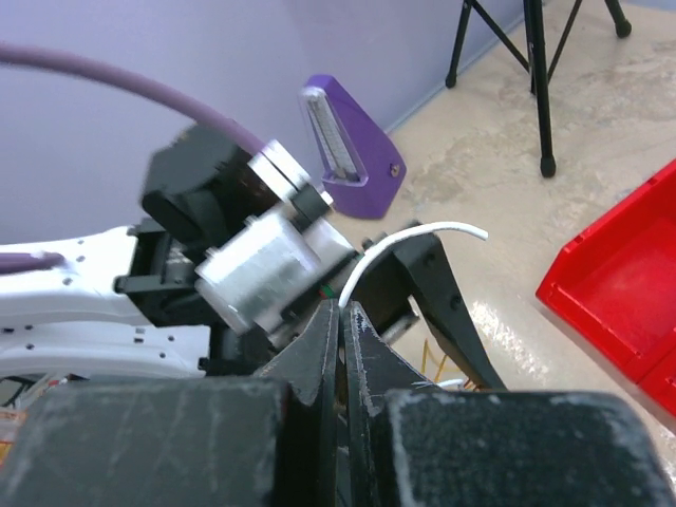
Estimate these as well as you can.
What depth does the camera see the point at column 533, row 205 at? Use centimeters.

Estimated at 52.4 cm.

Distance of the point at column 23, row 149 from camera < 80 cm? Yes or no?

yes

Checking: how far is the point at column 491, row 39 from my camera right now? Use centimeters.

Roughly 72.9 cm.

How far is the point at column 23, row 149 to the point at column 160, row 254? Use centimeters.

They're about 36.1 cm apart.

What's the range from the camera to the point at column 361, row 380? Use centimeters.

I'd say 7.8 cm.

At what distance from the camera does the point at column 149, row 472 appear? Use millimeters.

Estimated at 29 mm.

